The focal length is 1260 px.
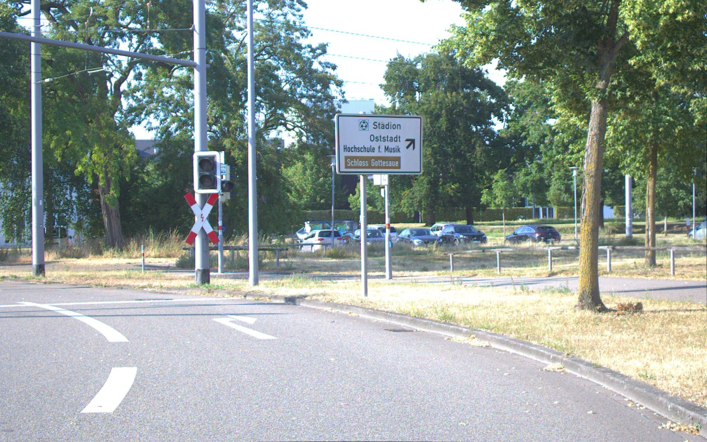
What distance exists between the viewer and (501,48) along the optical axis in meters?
19.7

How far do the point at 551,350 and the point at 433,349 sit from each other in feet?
6.07

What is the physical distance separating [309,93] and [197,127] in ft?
20.5

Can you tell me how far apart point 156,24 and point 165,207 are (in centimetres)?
1261

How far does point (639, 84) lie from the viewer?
63.8 feet

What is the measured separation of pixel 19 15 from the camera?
134 feet

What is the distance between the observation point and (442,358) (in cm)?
1402

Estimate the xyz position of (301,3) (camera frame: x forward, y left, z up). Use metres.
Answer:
(58.31, 2.28, 9.79)

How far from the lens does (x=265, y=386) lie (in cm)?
1150

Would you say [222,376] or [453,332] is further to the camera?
[453,332]

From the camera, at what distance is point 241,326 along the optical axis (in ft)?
60.8

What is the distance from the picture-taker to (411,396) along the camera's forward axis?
35.3 feet

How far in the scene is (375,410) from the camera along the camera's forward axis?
392 inches

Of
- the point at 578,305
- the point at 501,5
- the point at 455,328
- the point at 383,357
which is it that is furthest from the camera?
the point at 578,305

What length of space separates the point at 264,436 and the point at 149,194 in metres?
51.3

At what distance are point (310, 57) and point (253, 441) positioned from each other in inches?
1968

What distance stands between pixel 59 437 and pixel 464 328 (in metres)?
8.61

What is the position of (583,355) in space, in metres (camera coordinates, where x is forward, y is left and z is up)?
(13.06, -2.41, -1.43)

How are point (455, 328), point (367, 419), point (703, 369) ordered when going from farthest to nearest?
point (455, 328), point (703, 369), point (367, 419)

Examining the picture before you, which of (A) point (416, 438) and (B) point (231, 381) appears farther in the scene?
(B) point (231, 381)

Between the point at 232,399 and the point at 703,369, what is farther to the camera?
the point at 703,369

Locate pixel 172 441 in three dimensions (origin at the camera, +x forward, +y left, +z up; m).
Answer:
(8.63, 1.22, -1.53)

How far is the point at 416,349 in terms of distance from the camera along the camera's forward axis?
1500cm
